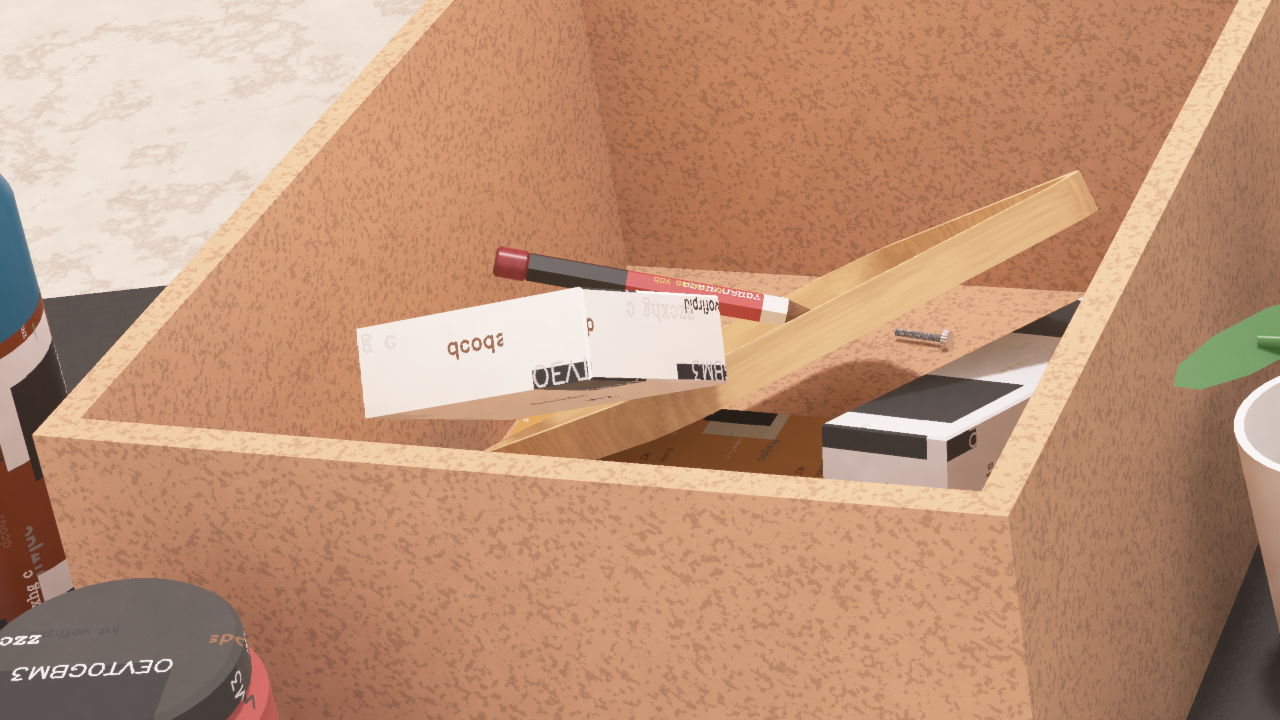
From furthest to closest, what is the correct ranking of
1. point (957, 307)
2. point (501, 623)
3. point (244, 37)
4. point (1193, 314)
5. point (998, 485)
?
1. point (244, 37)
2. point (957, 307)
3. point (1193, 314)
4. point (501, 623)
5. point (998, 485)

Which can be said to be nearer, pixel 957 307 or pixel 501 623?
pixel 501 623

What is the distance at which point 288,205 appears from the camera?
1208 millimetres

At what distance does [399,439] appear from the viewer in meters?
1.29

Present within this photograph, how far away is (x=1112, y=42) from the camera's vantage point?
1.34 meters

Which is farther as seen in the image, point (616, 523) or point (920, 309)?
point (920, 309)

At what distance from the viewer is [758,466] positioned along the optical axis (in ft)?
4.21

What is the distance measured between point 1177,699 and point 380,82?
0.34 meters

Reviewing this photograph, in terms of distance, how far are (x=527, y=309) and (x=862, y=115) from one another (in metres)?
0.34

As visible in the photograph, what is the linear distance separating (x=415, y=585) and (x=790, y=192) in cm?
40.1

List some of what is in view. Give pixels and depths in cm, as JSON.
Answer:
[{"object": "box", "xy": [541, 355], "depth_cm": 107.9}, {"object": "tray", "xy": [824, 321], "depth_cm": 116.3}]

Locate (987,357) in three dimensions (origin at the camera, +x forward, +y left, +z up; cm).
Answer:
(122.8, -11.5, 0.1)

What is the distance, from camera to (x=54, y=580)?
4.031ft

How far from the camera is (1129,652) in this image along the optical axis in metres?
1.10

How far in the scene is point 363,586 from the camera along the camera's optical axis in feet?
3.53

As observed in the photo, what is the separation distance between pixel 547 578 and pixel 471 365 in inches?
3.08

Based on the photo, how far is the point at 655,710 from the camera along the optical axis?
1.06 metres

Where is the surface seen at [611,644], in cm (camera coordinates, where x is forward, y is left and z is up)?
(105.3, 0.8, -8.1)
